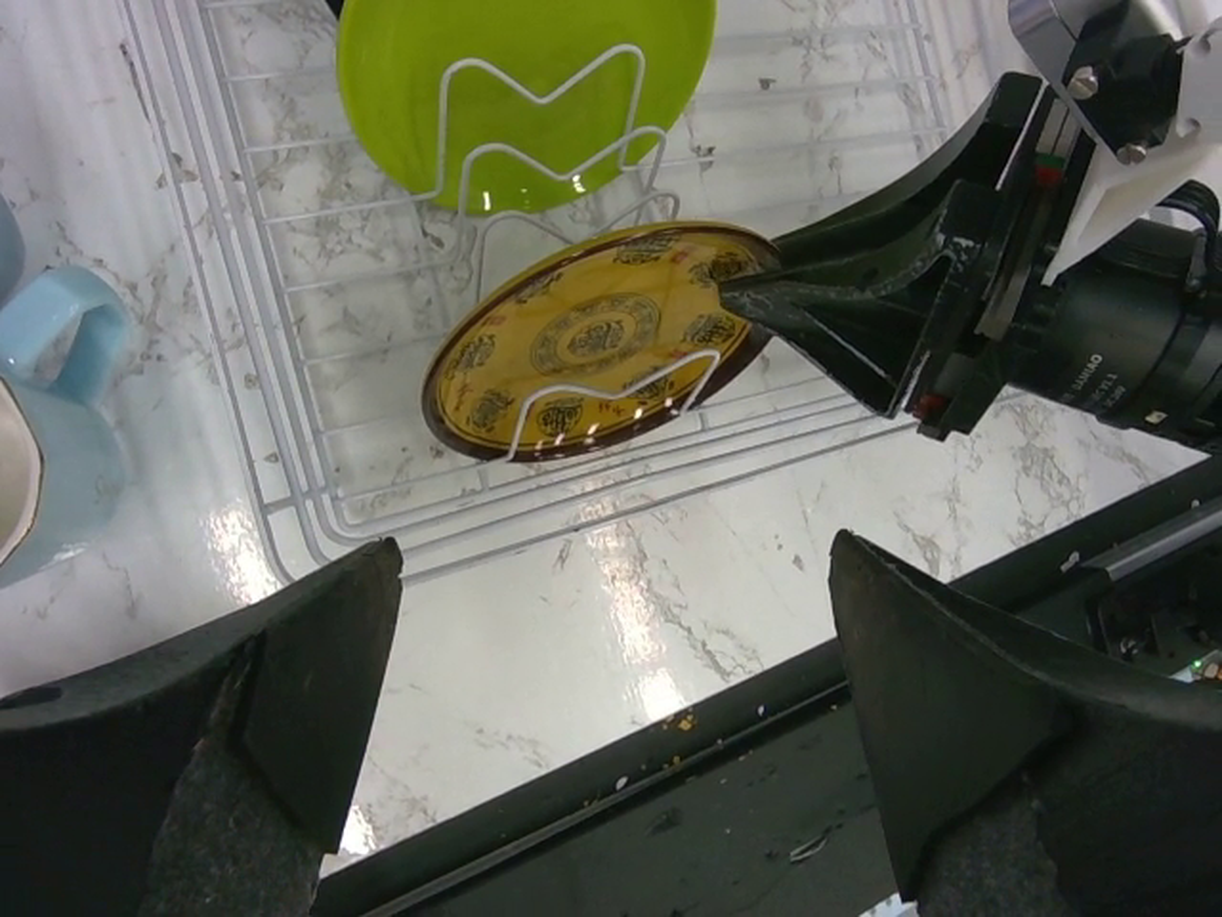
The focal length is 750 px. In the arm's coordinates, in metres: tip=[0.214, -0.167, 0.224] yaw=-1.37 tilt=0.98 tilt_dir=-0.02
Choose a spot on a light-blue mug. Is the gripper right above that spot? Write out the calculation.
Light-blue mug: pixel (62, 463)
Spot straight below the gripper: (477, 531)
Offset right in the image ≈ -0.135 m
Offset up in the image ≈ 0.023 m
Image right, in the arm's axes = (cos(yaw), sin(yaw)) = (cos(-1.37), sin(-1.37)) = (0.199, -0.980)
Image up, in the arm's axes = (-sin(yaw), cos(yaw)) = (0.980, 0.199)
Move = offset right * image right + offset up * image up = -0.135 * (0.199, -0.980) + 0.023 * (0.980, 0.199) = (-0.004, 0.137) m
Target = tip + move = (0.214, -0.167) + (-0.004, 0.137) = (0.210, -0.030) m
Length of the move = sqrt((-0.004)^2 + 0.137^2) = 0.137 m
Lined up (within 0.02 m)? 0.137 >= 0.02, so no
